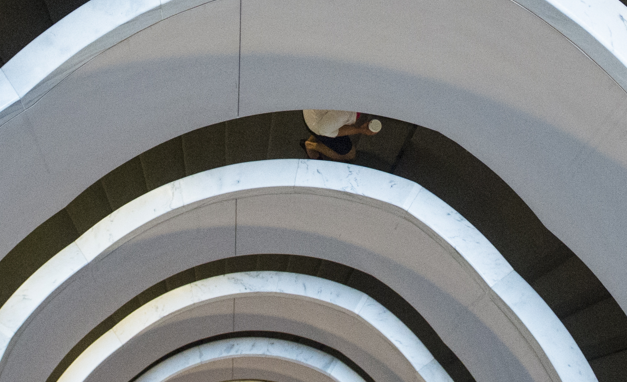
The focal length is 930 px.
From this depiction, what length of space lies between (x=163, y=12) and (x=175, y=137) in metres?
3.36

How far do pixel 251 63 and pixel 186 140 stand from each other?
2736mm

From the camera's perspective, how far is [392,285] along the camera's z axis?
1155cm

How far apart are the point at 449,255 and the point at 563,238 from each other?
207 centimetres

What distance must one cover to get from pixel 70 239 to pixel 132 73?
12.2ft

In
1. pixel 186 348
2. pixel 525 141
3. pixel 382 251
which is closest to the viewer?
pixel 525 141

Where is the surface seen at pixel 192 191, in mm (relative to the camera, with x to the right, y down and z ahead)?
(-1231, -1, 9362)

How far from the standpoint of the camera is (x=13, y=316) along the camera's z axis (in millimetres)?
9180

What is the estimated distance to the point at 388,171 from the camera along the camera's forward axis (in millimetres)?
9811

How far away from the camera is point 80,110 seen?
6.82m

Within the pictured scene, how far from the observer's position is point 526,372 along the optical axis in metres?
10.5

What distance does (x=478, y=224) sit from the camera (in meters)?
9.82

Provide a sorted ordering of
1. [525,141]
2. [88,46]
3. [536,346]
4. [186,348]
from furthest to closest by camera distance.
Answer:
[186,348], [536,346], [525,141], [88,46]

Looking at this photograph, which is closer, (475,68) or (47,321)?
(475,68)

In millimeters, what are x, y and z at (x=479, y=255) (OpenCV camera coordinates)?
(1570, 597, 9363)

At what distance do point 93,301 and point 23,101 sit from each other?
5.06 meters

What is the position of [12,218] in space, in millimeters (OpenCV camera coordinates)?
(-2517, 240, 7571)

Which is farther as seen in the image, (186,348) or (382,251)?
(186,348)

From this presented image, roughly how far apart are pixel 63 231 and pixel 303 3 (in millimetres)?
4583

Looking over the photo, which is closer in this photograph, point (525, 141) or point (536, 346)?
point (525, 141)

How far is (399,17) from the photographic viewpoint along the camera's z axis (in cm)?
661

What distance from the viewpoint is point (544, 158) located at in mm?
7178

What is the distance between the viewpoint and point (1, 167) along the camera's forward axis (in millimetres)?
6800
